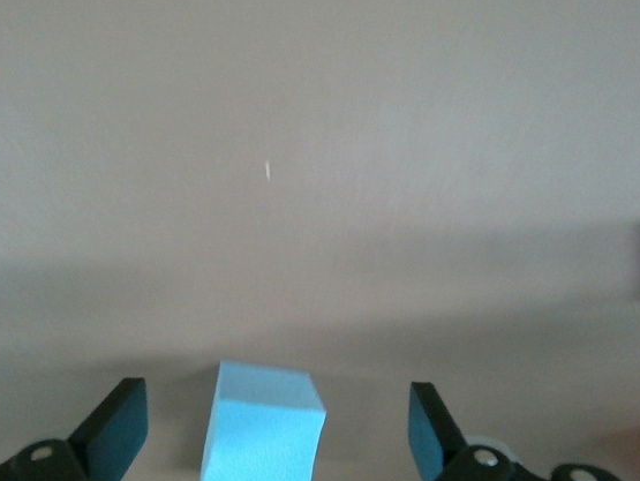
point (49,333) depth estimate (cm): 26.3
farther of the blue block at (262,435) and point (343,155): point (343,155)
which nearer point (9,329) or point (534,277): point (9,329)
